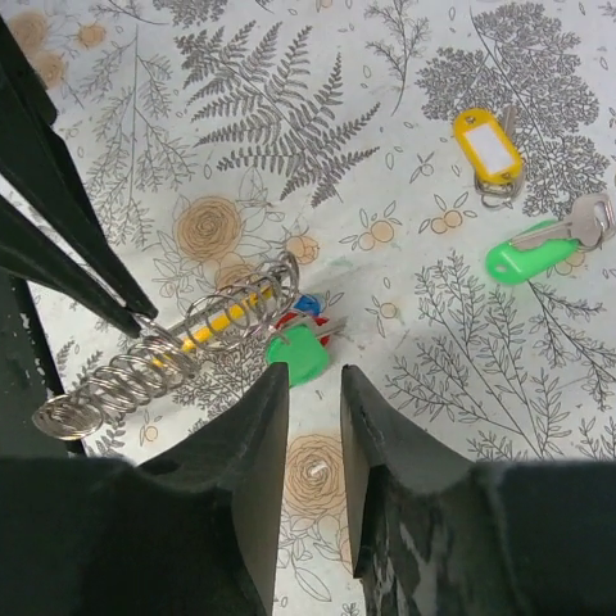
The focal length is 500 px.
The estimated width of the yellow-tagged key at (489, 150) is 0.022 m.
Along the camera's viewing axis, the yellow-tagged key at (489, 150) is 0.258 m out.
